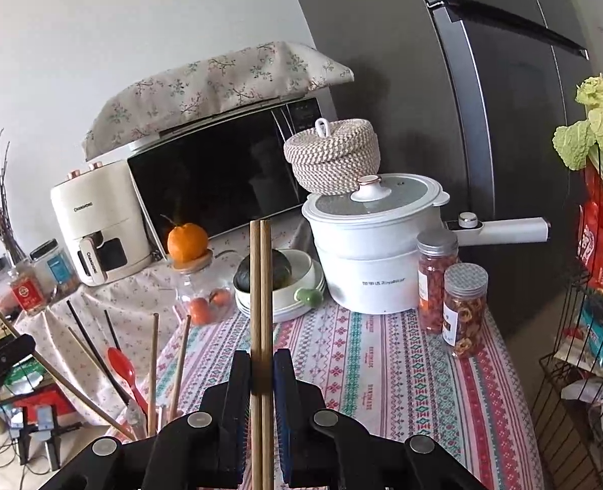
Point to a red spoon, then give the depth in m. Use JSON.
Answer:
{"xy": [123, 364], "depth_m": 0.279}

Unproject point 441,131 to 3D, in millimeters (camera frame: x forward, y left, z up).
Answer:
(566, -292, 237)

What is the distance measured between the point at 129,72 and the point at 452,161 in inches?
35.92

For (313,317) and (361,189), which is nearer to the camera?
(361,189)

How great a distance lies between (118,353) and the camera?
0.913 feet

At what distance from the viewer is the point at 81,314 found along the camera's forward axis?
0.643 metres

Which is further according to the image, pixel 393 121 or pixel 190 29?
pixel 190 29

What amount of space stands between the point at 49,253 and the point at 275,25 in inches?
37.85

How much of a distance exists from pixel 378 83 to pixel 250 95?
0.325m

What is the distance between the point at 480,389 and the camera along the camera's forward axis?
1.007ft

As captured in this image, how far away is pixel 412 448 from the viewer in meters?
0.062

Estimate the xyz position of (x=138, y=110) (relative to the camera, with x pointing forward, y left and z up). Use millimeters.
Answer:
(515, 312, 279)

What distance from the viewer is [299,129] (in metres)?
0.657

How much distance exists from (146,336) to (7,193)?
2.340ft

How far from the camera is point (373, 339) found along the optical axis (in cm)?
44.3

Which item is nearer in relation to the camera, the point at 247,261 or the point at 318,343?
the point at 318,343

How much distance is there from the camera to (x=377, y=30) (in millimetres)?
583

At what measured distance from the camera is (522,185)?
0.524 m
